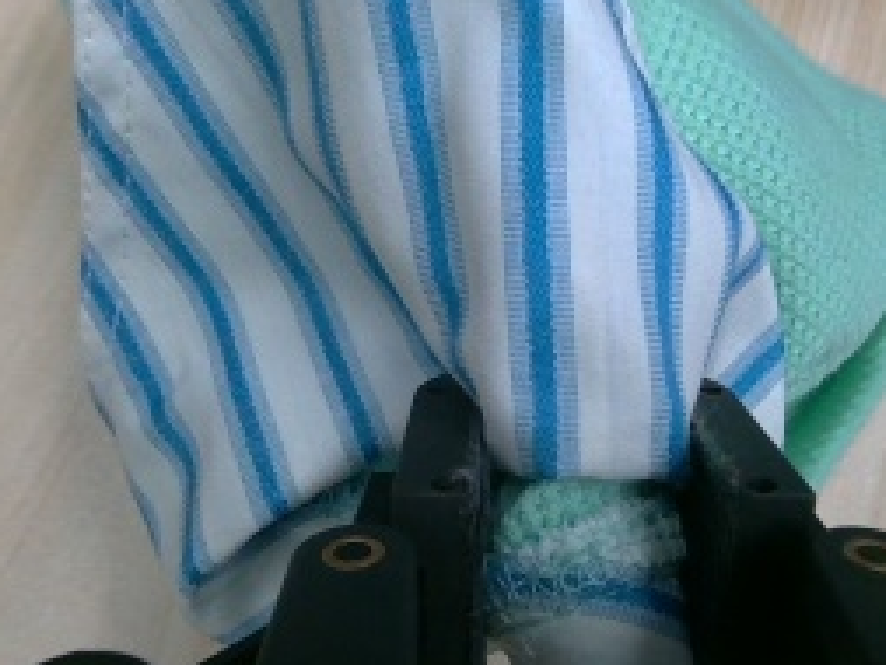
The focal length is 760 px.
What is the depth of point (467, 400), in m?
0.092
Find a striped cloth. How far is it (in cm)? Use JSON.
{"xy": [404, 201], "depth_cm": 8.4}
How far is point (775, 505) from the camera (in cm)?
7.4
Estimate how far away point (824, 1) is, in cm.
17.3
